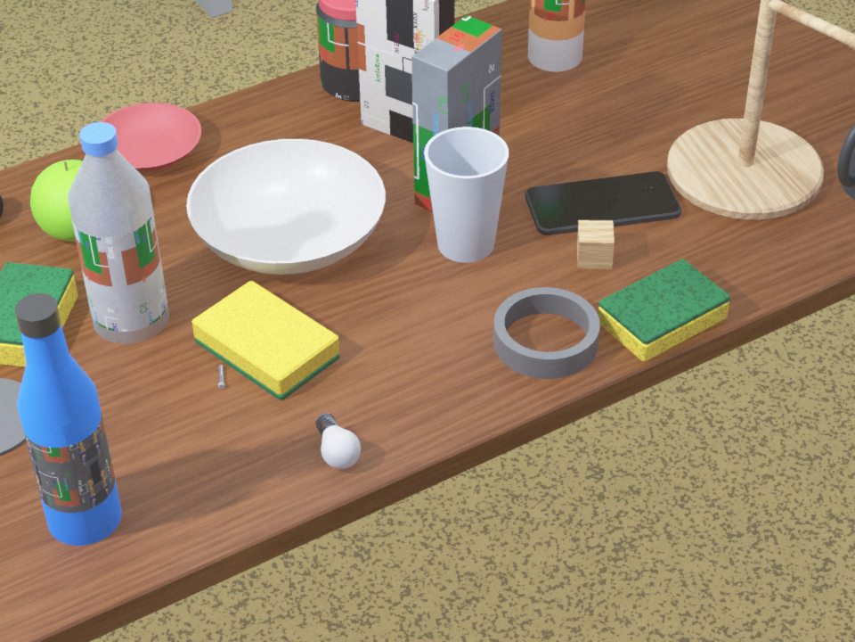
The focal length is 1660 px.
Depth reading at the bottle located at (117,242)?
A. 0.72 meters
B. 5.52 meters
C. 1.42 meters
D. 2.80 meters
C.
From the camera, how far is the spot at (178,147)?
A. 0.89 meters
B. 1.71 meters
C. 0.46 meters
B.
If you stretched a string from the sponge located at (266,340) straight to the box located at (454,89), how long would it be?
A. 0.19 meters
B. 0.29 meters
B.
Where along the depth axis is the sponge located at (266,340), counting from the camera?
A. 2.83 meters
B. 0.76 meters
C. 0.39 meters
D. 1.47 meters
D.
